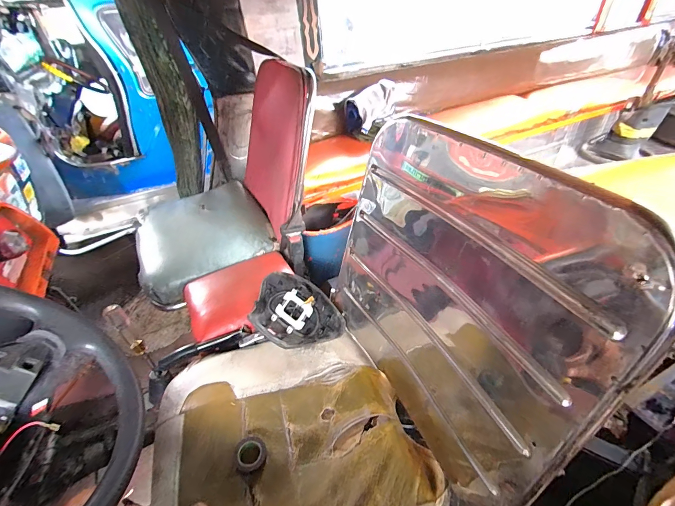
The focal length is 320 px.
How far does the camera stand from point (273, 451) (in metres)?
0.552

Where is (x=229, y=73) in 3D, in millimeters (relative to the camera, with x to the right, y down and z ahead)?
(-425, -708, 1269)

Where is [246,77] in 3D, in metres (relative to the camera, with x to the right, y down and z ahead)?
(-0.370, -0.712, 1.302)

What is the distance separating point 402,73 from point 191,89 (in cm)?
101.4

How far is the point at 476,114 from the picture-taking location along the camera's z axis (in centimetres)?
178.2

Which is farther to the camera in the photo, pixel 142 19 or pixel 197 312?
pixel 142 19

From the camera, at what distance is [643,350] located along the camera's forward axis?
0.884ft

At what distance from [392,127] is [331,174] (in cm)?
75.9

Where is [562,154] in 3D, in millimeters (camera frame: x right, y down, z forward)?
(1492, -651, 2131)

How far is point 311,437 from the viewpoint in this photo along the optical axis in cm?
58.3

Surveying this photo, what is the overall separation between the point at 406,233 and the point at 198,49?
45.73 inches

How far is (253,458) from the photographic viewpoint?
53.4 centimetres

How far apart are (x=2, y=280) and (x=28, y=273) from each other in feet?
0.126

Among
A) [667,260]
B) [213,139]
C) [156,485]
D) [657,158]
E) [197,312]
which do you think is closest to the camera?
[667,260]

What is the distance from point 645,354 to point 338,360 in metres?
0.524

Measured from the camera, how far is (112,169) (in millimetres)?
2383

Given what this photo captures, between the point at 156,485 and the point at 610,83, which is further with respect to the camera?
the point at 610,83

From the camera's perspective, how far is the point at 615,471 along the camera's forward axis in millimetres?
516

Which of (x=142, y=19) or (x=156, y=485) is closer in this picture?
(x=156, y=485)

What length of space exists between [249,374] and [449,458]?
0.406 metres

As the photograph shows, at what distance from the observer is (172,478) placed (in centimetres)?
52.9

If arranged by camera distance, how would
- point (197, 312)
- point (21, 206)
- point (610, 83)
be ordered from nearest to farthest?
point (197, 312)
point (21, 206)
point (610, 83)

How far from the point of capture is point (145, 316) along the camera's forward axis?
1328 mm
